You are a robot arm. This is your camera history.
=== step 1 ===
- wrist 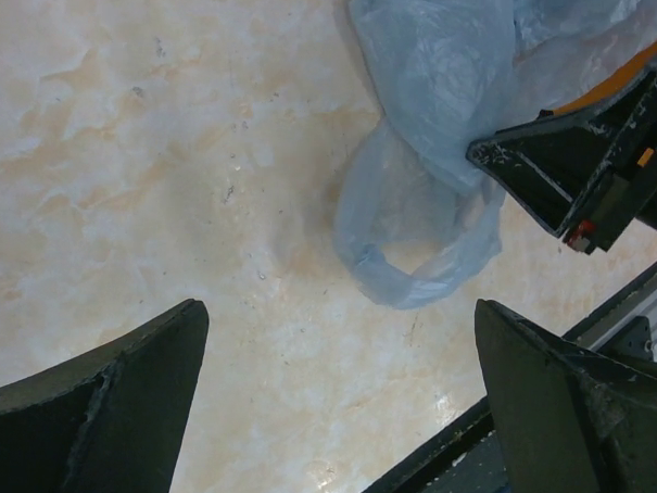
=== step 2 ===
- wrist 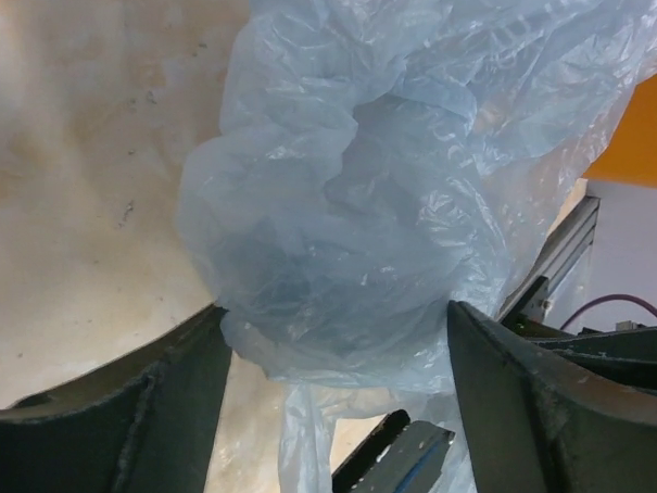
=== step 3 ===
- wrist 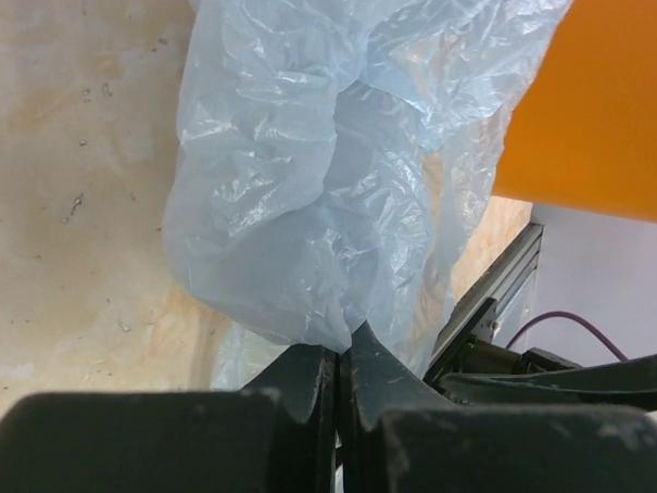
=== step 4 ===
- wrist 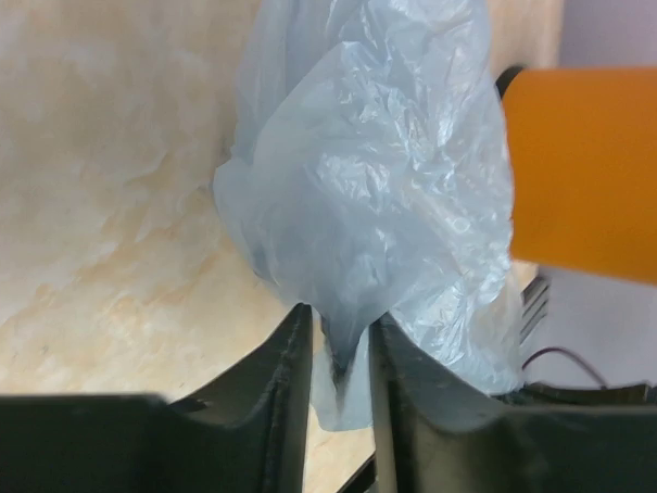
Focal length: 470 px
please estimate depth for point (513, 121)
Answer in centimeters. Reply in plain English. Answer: Point (513, 121) has a depth from the camera of 47.9 cm.
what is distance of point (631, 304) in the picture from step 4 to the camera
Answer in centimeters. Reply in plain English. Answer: Point (631, 304) in the picture from step 4 is at a depth of 76.7 cm.
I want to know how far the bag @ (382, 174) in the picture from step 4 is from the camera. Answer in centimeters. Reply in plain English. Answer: Looking through the camera, the bag @ (382, 174) in the picture from step 4 is about 16.3 cm away.
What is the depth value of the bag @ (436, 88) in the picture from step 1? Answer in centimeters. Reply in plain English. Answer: From the look of it, the bag @ (436, 88) in the picture from step 1 is 28.2 cm from the camera.
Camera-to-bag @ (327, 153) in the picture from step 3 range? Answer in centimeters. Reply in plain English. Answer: The camera sees the bag @ (327, 153) in the picture from step 3 at a depth of 12.9 cm.
